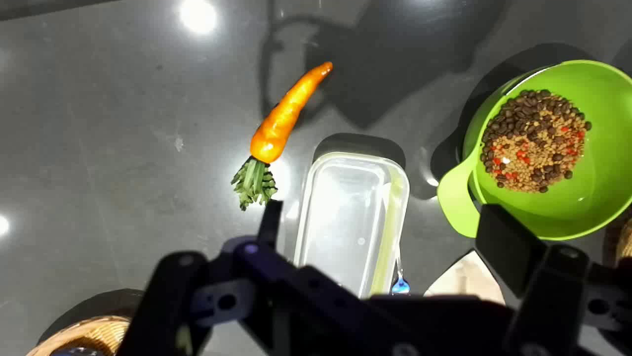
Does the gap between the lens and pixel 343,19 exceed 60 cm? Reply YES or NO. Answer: NO.
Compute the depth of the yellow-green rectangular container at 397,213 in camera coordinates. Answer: 42.6 cm.
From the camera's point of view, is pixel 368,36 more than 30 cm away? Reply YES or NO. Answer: YES.
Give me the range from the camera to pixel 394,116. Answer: 45.1 cm.
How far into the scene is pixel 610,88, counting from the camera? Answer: 37.9 cm.
